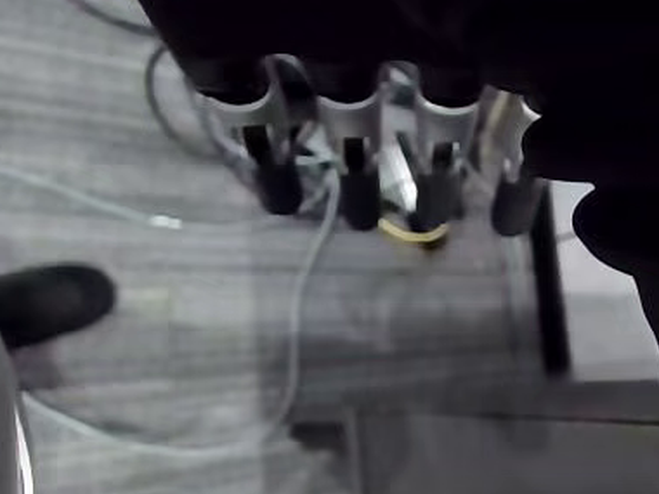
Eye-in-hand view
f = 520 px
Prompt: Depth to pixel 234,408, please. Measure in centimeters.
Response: 59 centimeters, roughly.

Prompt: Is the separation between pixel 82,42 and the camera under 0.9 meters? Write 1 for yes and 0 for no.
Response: 1

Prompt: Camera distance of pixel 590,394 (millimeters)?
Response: Roughly 184 millimeters.

